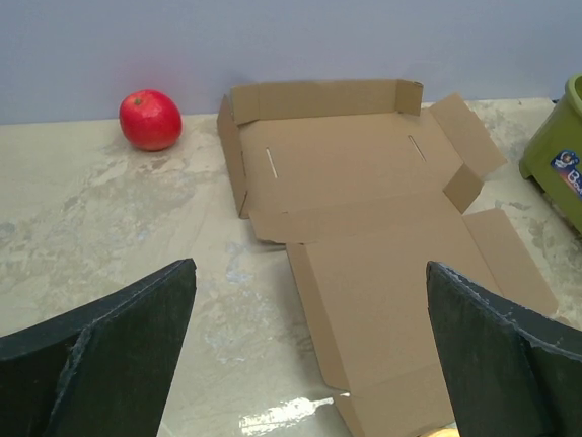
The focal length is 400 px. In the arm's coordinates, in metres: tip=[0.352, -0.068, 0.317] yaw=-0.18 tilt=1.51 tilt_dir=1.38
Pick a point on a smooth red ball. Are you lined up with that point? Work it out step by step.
Smooth red ball: pixel (149, 117)
Spot straight below the gripper: (256, 418)
Offset right in the picture ≈ -0.177 m
Offset up in the picture ≈ 0.326 m
Picture right, in the arm's axes = (cos(yaw), sin(yaw)) = (cos(-0.18), sin(-0.18)) = (0.984, -0.179)
Picture up, in the arm's axes = (-sin(yaw), cos(yaw)) = (0.179, 0.984)
Move = offset right · picture right + offset up · picture up = -0.177 · (0.984, -0.179) + 0.326 · (0.179, 0.984) = (-0.116, 0.352) m
Goal = tip + move = (0.352, -0.068) + (-0.116, 0.352) = (0.236, 0.284) m
Distance to move = √((-0.116)² + 0.352²) = 0.371 m
Lined up (within 0.02 m)? 0.371 ≥ 0.02, so no
